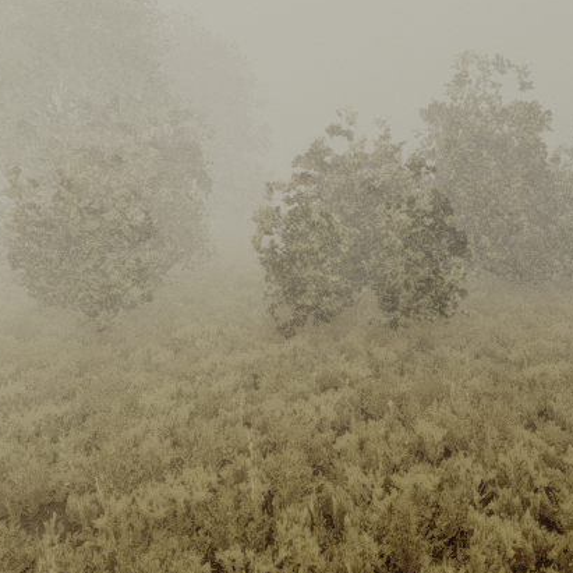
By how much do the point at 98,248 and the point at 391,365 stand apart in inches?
286

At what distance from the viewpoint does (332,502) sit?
5569mm

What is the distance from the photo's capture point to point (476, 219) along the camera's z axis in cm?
1267

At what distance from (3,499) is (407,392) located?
5.91 m

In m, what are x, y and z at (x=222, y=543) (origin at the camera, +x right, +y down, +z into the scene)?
(-0.62, 2.62, 5.06)

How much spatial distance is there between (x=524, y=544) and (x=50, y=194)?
56.2 feet

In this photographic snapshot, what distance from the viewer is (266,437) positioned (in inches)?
275

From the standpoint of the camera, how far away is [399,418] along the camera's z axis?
7675mm

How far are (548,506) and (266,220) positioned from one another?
7.39 metres

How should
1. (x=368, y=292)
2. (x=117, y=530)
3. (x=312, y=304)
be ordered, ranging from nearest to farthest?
(x=117, y=530)
(x=312, y=304)
(x=368, y=292)

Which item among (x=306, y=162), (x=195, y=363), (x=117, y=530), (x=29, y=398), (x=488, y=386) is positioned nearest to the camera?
(x=117, y=530)

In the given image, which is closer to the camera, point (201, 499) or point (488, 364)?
point (201, 499)

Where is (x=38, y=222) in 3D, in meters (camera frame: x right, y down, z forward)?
(-5.39, -1.47, 10.40)

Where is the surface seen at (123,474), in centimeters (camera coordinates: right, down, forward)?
(-193, 224, 597)

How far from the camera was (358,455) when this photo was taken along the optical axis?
6.09 m

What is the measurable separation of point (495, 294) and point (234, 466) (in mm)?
11446

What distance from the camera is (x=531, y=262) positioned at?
14631 millimetres

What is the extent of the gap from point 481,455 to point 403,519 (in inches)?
74.1

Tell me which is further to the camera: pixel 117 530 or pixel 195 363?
pixel 195 363

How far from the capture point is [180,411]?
721 cm

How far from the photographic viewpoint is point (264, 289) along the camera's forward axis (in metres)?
15.2

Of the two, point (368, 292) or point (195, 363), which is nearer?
point (195, 363)

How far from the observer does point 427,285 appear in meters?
9.54
